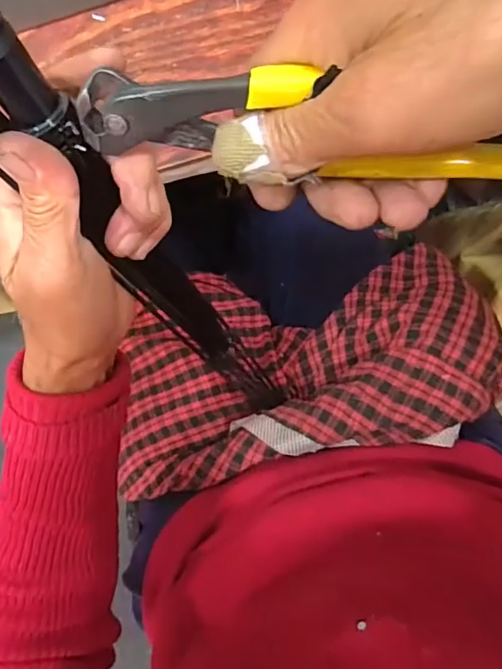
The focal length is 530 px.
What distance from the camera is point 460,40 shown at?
12.9 cm

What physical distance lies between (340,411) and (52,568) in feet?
0.783

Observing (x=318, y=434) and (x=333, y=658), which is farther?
(x=318, y=434)

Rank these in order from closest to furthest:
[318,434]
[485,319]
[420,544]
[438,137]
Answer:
[438,137] → [420,544] → [318,434] → [485,319]

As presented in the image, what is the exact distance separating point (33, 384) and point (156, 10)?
0.296 m

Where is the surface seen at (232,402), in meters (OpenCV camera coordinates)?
(-0.019, 0.063, 0.529)

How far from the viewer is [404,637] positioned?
253 mm

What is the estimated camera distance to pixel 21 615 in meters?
0.296

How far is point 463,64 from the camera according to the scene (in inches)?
5.14

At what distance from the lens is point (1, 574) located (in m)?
0.291

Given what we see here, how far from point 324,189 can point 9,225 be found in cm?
12.5

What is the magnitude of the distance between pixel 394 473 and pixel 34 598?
0.846 feet

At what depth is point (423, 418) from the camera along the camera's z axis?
0.450 metres

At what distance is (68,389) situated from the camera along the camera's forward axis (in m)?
0.253

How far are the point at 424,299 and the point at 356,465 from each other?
0.544ft

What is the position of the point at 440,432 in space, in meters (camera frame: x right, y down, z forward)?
(0.147, 0.074, 0.457)

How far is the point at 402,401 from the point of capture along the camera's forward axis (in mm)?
447

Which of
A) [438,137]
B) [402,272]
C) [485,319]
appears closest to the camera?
[438,137]

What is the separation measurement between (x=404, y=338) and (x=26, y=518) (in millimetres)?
327

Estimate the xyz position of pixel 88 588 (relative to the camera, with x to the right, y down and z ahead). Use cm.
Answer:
(-9.3, 14.2, 31.5)

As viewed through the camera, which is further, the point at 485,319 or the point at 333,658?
the point at 485,319

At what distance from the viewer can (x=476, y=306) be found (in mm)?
509

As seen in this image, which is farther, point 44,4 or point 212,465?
point 212,465
